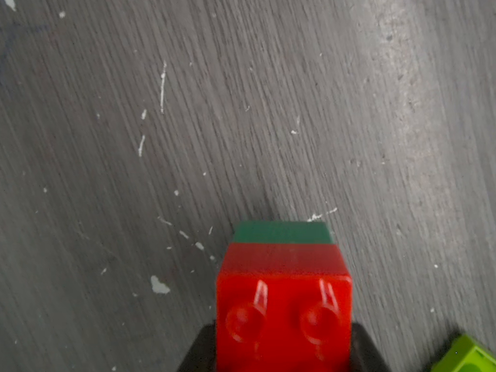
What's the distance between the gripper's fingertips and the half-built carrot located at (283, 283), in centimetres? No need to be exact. The half-built carrot located at (283, 283) is 4 cm away.
